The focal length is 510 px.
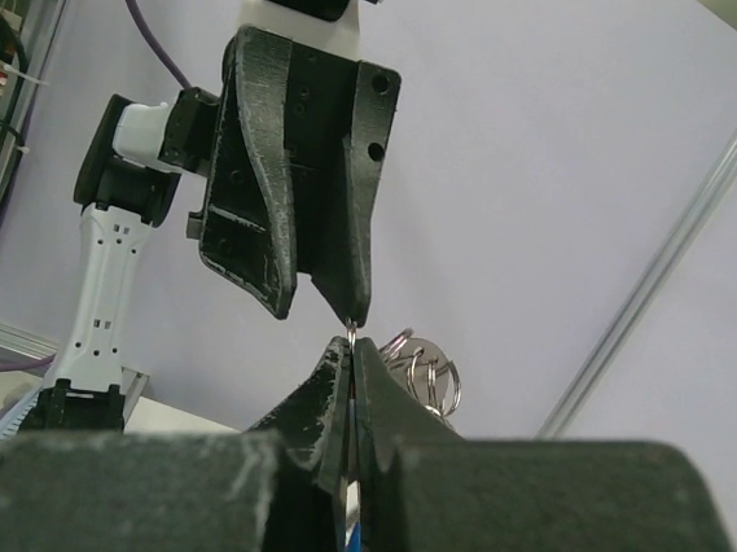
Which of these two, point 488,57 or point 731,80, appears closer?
point 488,57

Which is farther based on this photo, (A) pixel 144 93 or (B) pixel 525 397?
(B) pixel 525 397

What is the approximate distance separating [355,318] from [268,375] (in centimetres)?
71.1

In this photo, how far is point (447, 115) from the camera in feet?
2.543

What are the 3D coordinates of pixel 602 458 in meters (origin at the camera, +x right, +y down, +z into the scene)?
(0.016, 0.012, 0.033)

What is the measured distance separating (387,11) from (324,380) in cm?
73.0

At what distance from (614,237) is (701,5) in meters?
0.374

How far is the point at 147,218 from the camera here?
548 millimetres

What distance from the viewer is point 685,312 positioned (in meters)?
0.836

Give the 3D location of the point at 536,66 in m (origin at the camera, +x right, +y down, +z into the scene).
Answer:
(0.257, -0.319, 0.778)

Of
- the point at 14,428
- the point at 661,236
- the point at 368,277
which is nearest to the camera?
the point at 368,277

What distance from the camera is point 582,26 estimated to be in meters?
0.772

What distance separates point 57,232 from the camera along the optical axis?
72.2 centimetres

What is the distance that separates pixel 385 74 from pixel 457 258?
640mm

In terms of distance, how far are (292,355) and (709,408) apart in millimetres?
638

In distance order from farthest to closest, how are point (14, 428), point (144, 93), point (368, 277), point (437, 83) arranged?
point (437, 83), point (144, 93), point (14, 428), point (368, 277)

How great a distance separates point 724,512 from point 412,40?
76.8 cm

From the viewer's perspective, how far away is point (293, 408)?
0.090 m

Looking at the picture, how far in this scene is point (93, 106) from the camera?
0.684 metres

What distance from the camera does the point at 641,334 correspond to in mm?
894

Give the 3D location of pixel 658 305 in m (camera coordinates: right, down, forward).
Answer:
(0.511, 0.052, 0.892)

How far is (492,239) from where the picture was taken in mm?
847

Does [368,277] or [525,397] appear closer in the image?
[368,277]
